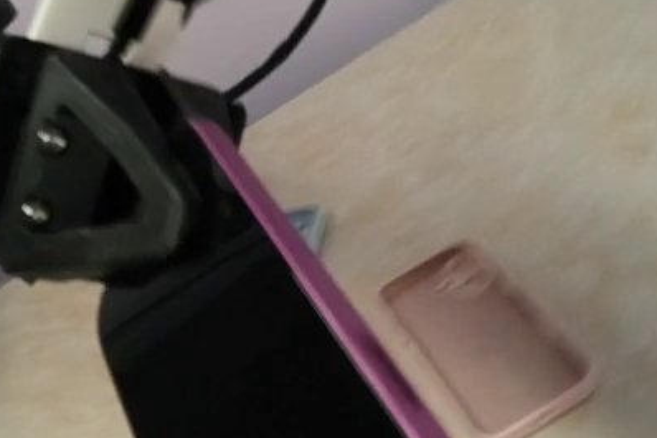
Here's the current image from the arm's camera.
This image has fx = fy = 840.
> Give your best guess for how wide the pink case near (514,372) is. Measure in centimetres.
~7.0 centimeters
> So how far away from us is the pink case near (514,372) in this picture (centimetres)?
~44.0 centimeters
